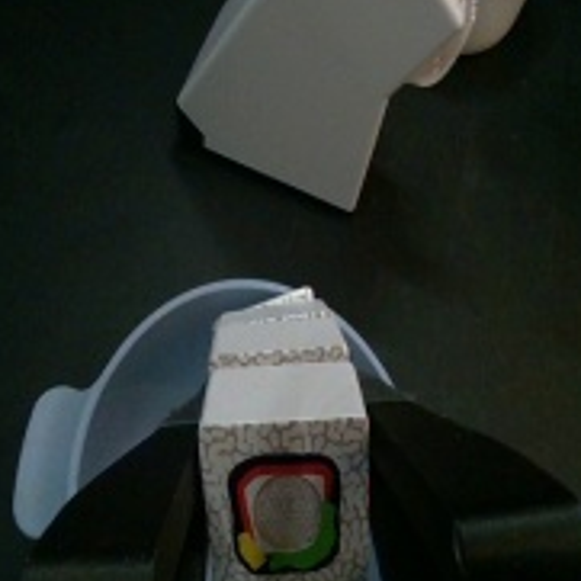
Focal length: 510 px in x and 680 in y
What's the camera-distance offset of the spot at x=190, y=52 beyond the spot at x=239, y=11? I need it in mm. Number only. 80
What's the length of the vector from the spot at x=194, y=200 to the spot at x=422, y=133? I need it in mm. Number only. 154
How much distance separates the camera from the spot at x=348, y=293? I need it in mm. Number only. 278
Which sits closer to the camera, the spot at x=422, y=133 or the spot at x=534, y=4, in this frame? spot at x=422, y=133
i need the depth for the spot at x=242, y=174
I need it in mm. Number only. 303
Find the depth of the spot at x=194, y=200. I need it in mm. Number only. 290
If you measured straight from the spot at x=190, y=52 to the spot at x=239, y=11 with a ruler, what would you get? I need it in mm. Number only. 91
